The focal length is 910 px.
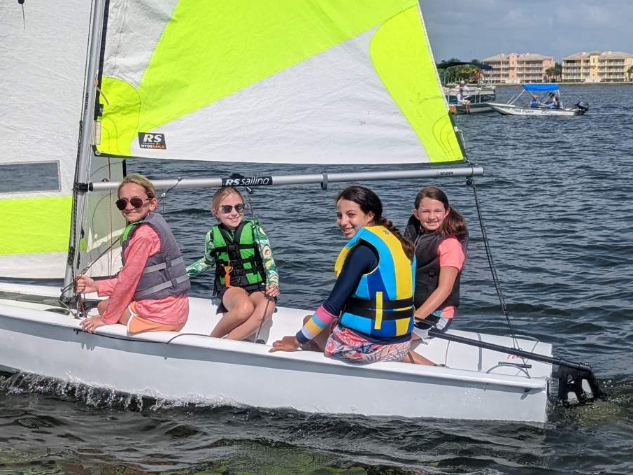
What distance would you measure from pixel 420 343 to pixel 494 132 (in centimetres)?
3497

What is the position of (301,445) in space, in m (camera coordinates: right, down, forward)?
(-0.09, 1.31, 5.68)

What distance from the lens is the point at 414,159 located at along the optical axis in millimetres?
6249

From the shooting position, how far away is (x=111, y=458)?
557 cm

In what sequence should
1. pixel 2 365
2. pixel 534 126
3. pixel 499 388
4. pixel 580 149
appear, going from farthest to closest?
pixel 534 126
pixel 580 149
pixel 2 365
pixel 499 388

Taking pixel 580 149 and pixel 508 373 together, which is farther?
pixel 580 149

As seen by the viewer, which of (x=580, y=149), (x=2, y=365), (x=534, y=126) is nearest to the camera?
(x=2, y=365)

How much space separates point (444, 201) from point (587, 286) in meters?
4.54

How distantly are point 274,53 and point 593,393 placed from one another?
3118 millimetres

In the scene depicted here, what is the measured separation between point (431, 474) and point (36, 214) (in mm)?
3566

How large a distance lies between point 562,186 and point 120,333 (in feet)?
49.1

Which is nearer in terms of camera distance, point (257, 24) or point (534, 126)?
point (257, 24)

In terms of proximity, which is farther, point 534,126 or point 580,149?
point 534,126

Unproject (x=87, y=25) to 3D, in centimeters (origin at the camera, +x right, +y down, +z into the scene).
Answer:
(-164, -151, 645)

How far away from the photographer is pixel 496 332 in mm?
8375

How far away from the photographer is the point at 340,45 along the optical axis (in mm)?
6180

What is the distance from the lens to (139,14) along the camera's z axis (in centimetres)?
588

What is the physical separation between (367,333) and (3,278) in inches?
121

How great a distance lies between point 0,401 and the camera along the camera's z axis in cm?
644

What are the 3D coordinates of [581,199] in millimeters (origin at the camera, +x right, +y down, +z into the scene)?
(4968, -707, 17069)

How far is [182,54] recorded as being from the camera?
6059 mm

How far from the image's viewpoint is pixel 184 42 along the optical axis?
6.04 meters

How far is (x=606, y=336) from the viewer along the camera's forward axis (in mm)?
8182
